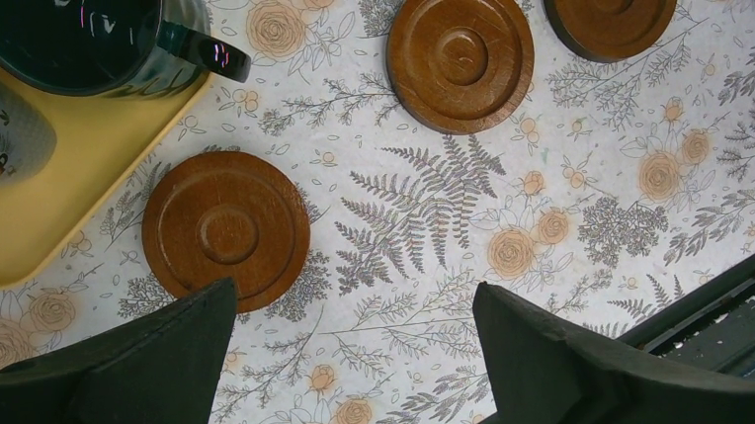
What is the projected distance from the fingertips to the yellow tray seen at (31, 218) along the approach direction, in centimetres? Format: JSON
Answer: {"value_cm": 10.2}
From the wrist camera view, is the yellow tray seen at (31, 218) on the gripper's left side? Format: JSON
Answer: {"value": true}
